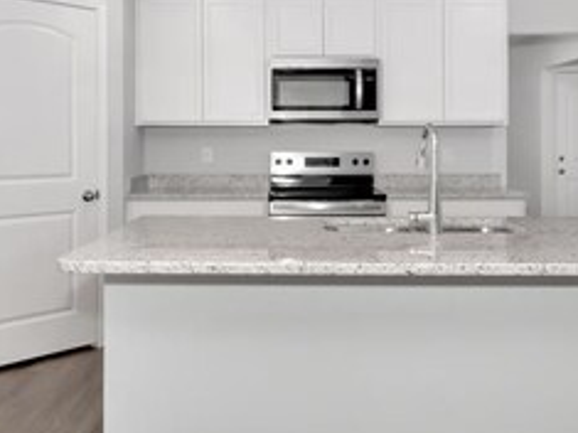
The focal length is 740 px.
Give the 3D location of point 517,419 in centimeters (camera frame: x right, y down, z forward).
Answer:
(68, 60, 223)

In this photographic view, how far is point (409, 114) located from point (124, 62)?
6.00 ft

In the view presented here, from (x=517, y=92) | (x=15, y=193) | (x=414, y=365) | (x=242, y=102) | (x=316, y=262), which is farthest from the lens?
(x=517, y=92)

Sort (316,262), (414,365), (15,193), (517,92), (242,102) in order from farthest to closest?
(517,92) > (242,102) > (15,193) > (414,365) > (316,262)

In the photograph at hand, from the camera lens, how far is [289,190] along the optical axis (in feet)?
16.2

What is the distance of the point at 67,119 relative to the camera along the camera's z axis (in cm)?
406

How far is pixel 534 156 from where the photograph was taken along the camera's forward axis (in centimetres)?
705

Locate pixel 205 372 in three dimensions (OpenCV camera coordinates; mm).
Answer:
(-252, 465, 2209)

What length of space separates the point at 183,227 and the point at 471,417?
1.13 m

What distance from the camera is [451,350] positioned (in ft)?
7.29

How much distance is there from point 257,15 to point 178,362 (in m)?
3.01

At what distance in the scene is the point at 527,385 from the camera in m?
2.23

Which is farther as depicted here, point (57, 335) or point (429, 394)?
point (57, 335)

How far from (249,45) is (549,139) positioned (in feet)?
11.6

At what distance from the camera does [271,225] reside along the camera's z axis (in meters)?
2.65

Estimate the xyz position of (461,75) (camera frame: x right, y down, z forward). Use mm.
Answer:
(1105, -915, 4789)

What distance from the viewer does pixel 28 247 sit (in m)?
3.92

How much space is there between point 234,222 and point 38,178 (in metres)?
1.69

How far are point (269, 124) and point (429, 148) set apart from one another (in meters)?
2.41

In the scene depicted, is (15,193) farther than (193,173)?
No

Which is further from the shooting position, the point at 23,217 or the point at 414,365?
the point at 23,217

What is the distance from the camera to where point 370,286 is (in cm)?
220

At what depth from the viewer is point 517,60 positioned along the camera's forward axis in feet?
23.6
